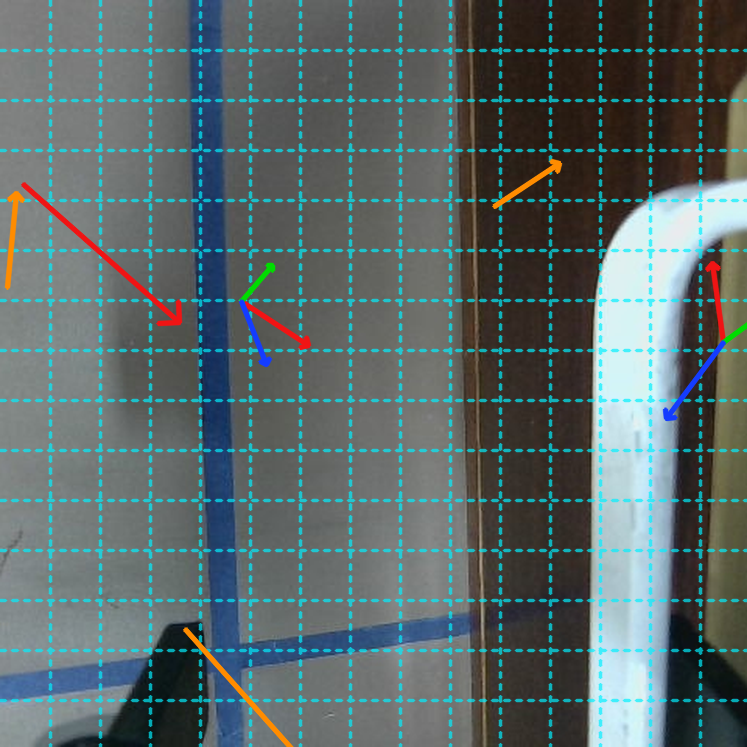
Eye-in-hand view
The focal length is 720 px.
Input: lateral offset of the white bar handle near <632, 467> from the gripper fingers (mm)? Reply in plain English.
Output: 31 mm right, more or less.
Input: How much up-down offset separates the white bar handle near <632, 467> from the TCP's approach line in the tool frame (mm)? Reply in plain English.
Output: Offset is 48 mm up.
